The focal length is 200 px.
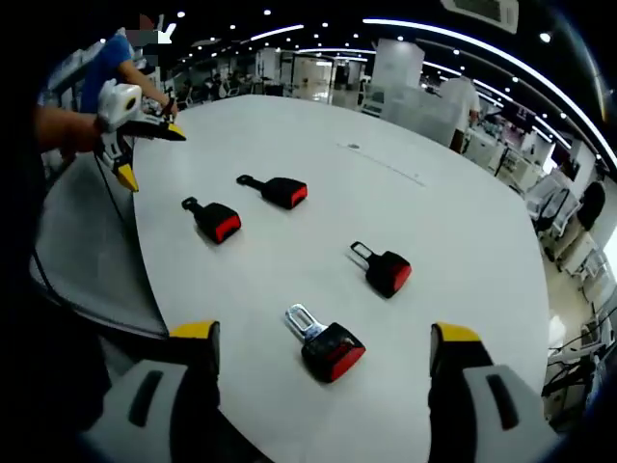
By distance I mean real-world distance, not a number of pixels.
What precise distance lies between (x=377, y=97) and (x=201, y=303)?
3328mm

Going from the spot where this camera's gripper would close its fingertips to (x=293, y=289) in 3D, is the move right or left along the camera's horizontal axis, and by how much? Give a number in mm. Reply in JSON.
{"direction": "left", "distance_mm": 29}

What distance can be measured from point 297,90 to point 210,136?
539.7 centimetres

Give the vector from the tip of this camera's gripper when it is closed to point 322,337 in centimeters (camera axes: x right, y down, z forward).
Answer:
(0.4, 3.3, 5.0)

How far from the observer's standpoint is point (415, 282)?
0.842 ft

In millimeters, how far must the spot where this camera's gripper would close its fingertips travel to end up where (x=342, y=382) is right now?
96

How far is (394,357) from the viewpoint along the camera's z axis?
18.4 cm

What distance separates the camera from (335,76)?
4055 mm

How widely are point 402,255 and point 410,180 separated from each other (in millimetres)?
269

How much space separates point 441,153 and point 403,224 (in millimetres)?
652

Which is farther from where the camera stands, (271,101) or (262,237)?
(271,101)

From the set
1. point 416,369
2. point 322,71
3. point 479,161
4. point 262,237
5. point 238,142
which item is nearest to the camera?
point 416,369

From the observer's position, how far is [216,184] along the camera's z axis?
0.382 meters

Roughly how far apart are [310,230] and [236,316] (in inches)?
6.56

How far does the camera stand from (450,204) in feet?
1.377

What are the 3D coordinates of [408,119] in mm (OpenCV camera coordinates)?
(532, -662, 927)

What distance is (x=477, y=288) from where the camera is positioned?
0.251 metres

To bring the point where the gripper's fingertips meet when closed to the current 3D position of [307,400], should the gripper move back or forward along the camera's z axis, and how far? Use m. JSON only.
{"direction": "forward", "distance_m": 0.023}

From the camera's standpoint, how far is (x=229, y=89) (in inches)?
159.62

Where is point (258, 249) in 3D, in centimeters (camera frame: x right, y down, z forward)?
(-7.7, 1.8, 27.6)

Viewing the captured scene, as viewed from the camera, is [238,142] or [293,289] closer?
[293,289]

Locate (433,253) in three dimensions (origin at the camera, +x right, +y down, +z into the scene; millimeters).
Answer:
(199, 29, 299)

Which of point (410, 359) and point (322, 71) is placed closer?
point (410, 359)

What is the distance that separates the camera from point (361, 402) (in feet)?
0.487

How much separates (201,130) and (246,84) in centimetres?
531.5

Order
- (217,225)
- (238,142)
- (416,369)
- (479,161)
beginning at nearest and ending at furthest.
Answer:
(416,369) < (217,225) < (238,142) < (479,161)

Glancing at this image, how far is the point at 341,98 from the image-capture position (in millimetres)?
4320
